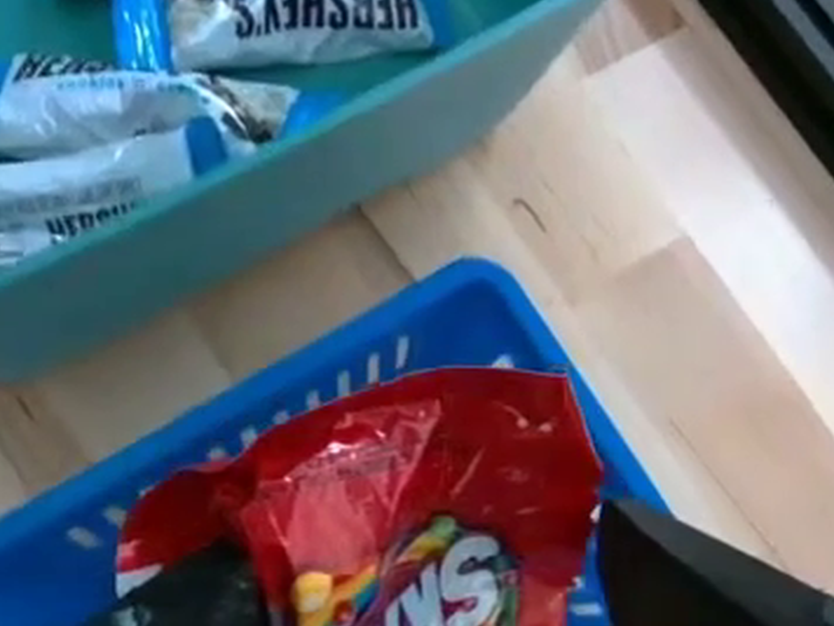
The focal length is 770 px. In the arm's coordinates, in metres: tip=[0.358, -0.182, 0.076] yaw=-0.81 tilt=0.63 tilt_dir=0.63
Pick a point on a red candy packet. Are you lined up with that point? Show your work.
Red candy packet: at (411, 582)
Going straight down, the gripper lands at: (469, 543)
Gap right in the picture: about -0.009 m
Gap up in the picture: about -0.007 m
Picture right, in the arm's axes = (cos(yaw), sin(yaw)) = (cos(-0.81), sin(-0.81)) = (0.689, -0.724)
Picture up, in the arm's axes = (-sin(yaw), cos(yaw)) = (0.724, 0.689)
Move = gap right * picture right + gap up * picture up = -0.009 * (0.689, -0.724) + (-0.007) * (0.724, 0.689) = (-0.011, 0.002) m
New position = tip + move = (0.358, -0.182) + (-0.011, 0.002) = (0.347, -0.180) m
Length of the move = sqrt((-0.011)^2 + 0.002^2) = 0.011 m
Lined up (within 0.02 m)? 0.011 < 0.02, so yes
